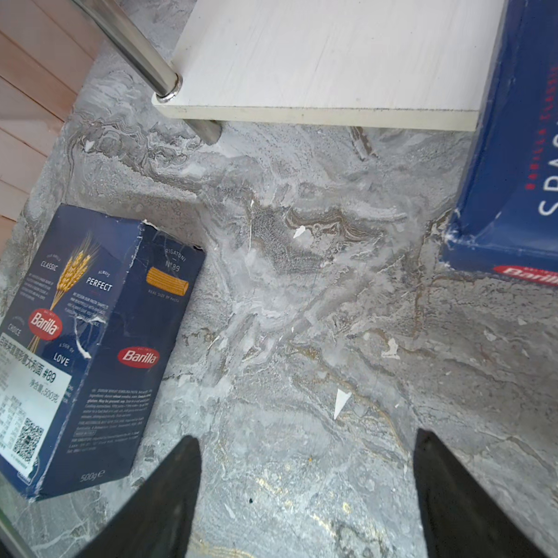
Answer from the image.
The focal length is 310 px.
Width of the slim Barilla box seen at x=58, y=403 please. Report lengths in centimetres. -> 15.2 cm
